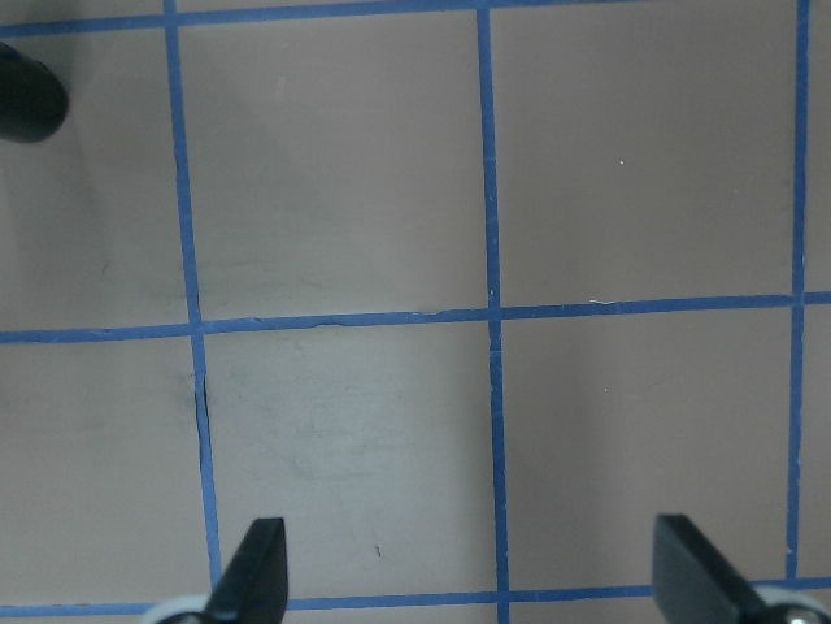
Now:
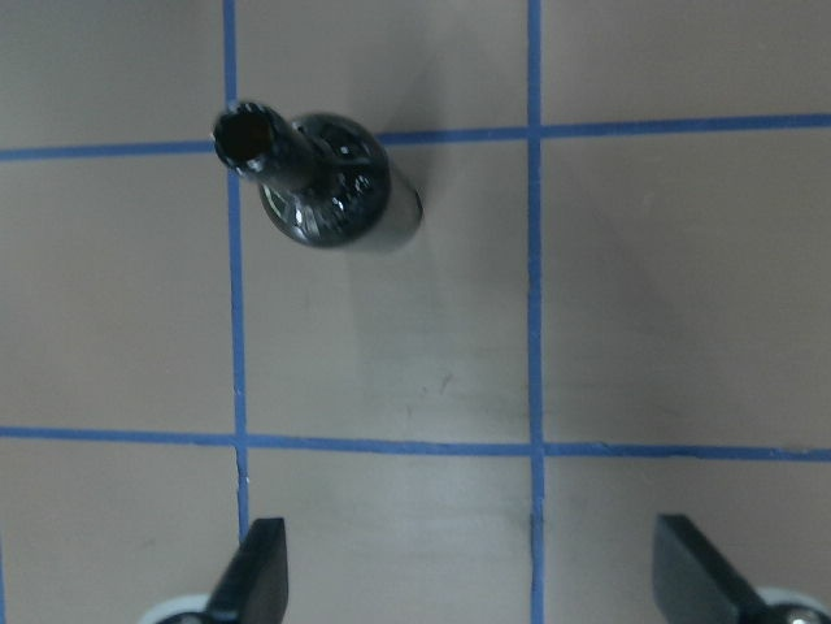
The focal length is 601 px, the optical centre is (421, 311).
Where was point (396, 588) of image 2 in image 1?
[72, 475]
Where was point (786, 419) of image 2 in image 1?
[416, 285]
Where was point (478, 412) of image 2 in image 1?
[137, 296]
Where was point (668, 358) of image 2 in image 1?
[309, 234]
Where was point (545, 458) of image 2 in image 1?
[204, 336]
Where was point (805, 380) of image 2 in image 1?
[430, 248]
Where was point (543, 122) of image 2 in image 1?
[178, 10]
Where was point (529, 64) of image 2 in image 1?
out of view
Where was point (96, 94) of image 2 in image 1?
out of view
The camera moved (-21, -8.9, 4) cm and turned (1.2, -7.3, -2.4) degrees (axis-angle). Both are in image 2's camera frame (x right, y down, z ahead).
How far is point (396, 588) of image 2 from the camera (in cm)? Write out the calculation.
Match in image 1: (72, 475)
Lens distortion: small
With the camera's turn undone = (72, 475) rotated by (-1.2, 7.3, 2.4) degrees = (160, 465)
Shift in x = 160 - 396 = -236 px
Pixels from centre = 160 - 421 = -261 px
Depth = (focal length * move right - pixels from centre * move ahead) / shift = (601 * (-21) - (-261) * 4) / (-236) = (-12621 - (-1044)) / (-236) = -11577 / (-236) = 49.1 cm
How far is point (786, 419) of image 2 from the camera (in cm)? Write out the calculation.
Match in image 1: (416, 285)
Lens distortion: small
With the camera's turn undone = (416, 285) rotated by (-1.2, 7.3, 2.4) degrees = (494, 299)
Shift in x = 494 - 786 = -292 px
Pixels from centre = 494 - 421 = 73 px
Depth = (focal length * move right - pixels from centre * move ahead) / shift = (601 * (-21) - 73 * 4) / (-292) = (-12621 - 292) / (-292) = -12913 / (-292) = 44.2 cm
